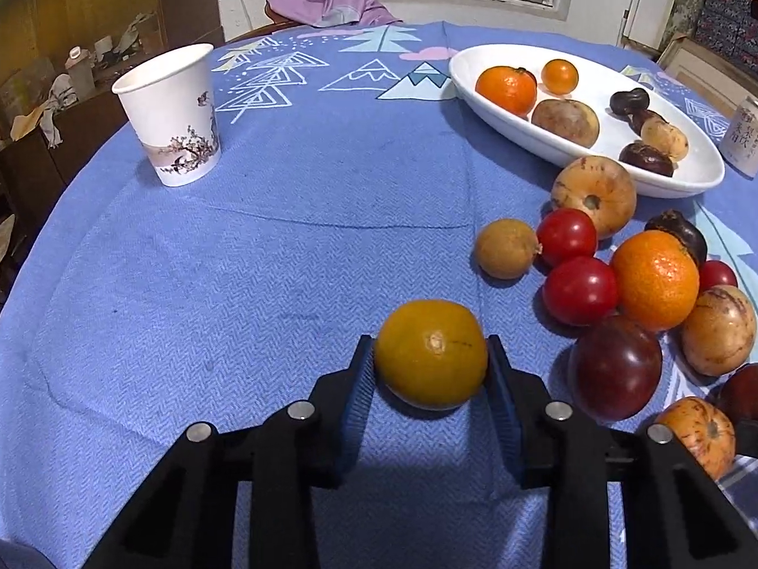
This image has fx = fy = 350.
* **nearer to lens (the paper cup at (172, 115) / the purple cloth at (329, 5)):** paper cup
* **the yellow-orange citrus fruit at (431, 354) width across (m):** 0.04
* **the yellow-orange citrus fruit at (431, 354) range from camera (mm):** 96
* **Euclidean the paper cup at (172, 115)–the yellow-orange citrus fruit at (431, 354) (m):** 0.20
